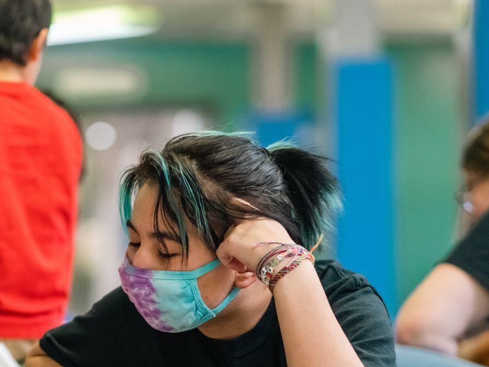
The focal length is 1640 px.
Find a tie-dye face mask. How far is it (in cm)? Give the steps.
Pixel: (169, 295)
Endpoints: (122, 283), (221, 309)
Size in pixels = √((221 - 122)² + (309 - 283)²) = 102 px
Actual size ≈ 12.4 cm
Depth = focal length × actual size / size in pixels = 1640 × 12.4 / 102 = 199.4 cm
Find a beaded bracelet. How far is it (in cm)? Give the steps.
Pixel: (281, 260)
Endpoints: (255, 272), (322, 239)
Size in pixels = √((322 - 255)² + (272 - 239)²) = 75 px
Actual size ≈ 8.7 cm
Depth = focal length × actual size / size in pixels = 1640 × 8.7 / 75 = 190.2 cm
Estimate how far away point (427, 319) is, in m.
2.60
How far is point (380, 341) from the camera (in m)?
1.97
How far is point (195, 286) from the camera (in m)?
1.98
